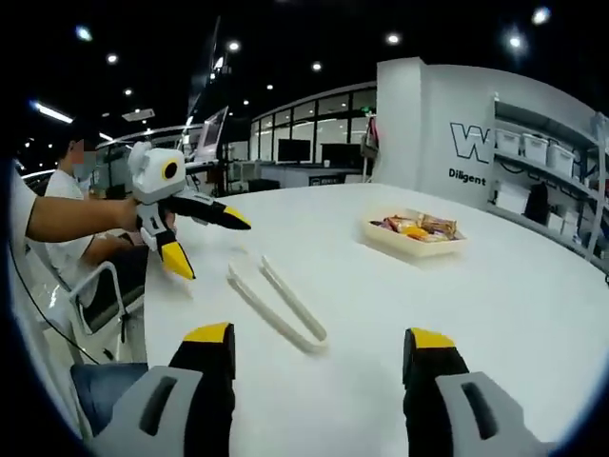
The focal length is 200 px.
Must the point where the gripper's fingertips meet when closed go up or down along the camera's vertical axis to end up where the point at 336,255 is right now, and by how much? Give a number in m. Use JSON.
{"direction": "up", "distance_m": 0.029}

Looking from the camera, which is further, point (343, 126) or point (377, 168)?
point (343, 126)

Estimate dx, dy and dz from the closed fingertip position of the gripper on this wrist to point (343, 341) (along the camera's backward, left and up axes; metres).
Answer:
(-0.026, -0.013, -0.032)

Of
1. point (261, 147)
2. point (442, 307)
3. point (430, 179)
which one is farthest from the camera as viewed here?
point (261, 147)

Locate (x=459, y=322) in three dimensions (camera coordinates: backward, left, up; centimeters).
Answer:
(-16.0, -15.3, -9.0)

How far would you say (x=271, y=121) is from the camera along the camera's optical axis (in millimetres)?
5109

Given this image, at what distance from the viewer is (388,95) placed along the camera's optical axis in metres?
2.14

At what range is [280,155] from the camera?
8.908 feet

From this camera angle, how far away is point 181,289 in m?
0.20

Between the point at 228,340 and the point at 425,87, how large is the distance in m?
3.15

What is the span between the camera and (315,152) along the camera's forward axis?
4346mm

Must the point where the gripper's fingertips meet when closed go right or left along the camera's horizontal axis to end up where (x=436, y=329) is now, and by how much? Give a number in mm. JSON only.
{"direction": "right", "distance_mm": 107}

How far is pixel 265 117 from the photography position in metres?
5.27

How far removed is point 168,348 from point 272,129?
6131 millimetres

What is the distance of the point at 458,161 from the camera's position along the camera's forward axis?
195.8cm

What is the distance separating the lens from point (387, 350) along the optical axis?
14.1cm

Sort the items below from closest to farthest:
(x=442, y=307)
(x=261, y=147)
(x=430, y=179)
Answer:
(x=442, y=307)
(x=430, y=179)
(x=261, y=147)

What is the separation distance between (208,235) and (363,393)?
1.176 feet

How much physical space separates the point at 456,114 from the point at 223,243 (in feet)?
9.55

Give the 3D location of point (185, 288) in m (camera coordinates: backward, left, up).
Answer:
(-0.201, 0.158, -0.060)

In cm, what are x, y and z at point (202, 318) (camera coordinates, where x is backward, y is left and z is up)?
(-16.2, 11.1, -7.8)

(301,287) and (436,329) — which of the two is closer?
(436,329)

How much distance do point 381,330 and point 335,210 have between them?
0.39 meters

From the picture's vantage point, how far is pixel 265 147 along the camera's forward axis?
5477 mm

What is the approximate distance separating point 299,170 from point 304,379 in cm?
240.9

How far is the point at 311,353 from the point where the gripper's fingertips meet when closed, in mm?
41

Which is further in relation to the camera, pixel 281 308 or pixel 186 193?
pixel 186 193
